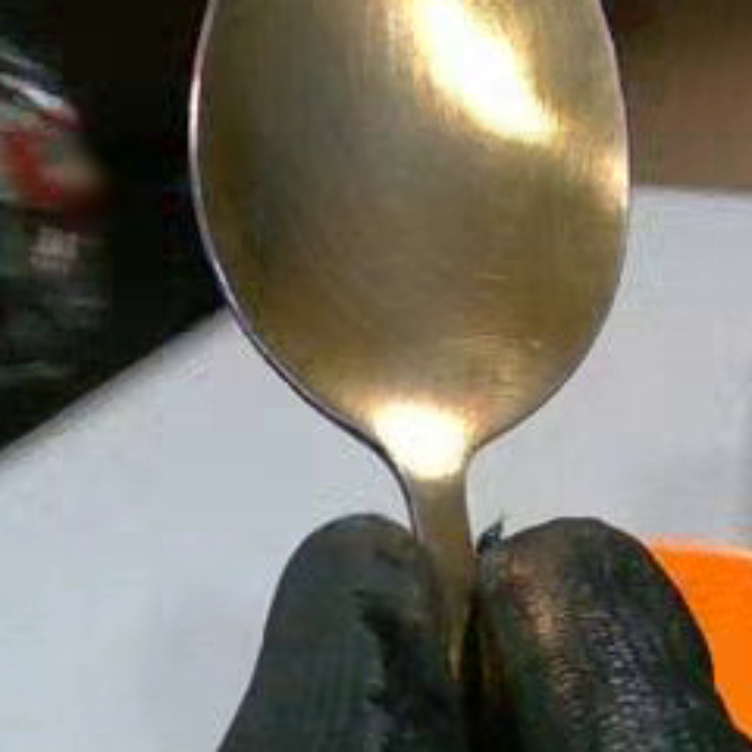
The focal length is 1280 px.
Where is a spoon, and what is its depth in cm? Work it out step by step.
Pixel: (408, 130)
Edge pixels: (205, 238), (627, 178)
Span in pixels = sqrt((627 - 205)^2 + (238 - 178)^2) = 426 px
Real span: about 4.0 cm
Depth = focal length * real span / span in pixels = 1280 * 4.0 / 426 = 12.0 cm
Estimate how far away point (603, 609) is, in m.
0.086
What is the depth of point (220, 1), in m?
0.111
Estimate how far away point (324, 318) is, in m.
0.113
